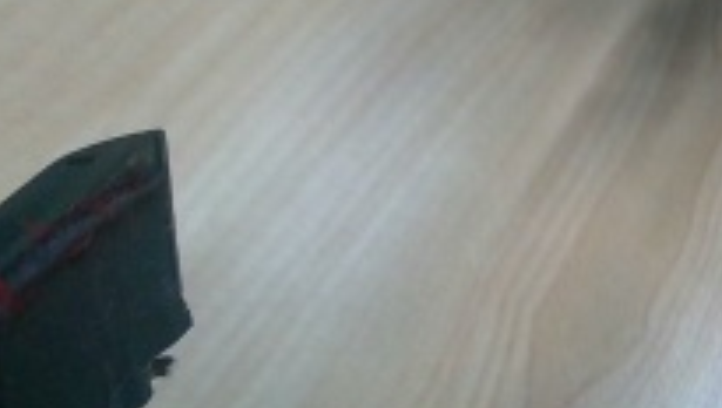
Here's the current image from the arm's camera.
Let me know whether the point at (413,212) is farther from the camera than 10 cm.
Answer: yes
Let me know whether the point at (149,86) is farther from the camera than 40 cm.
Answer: no
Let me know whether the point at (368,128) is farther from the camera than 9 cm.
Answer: yes
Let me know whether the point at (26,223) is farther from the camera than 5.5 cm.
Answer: yes
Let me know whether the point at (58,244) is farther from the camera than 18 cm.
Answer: no
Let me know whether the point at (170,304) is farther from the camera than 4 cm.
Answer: yes
